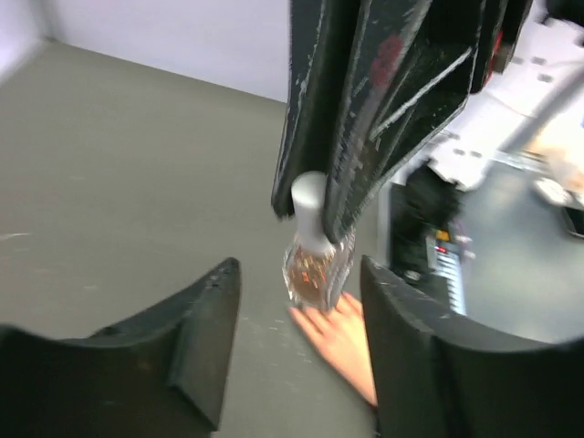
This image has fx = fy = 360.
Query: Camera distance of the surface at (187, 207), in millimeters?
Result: 542
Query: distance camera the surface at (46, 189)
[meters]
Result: 0.512
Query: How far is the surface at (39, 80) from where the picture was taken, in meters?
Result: 0.644
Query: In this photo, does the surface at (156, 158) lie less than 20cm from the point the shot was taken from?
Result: No.
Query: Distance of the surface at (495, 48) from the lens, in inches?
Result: 4.7
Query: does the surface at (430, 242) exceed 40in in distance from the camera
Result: No.
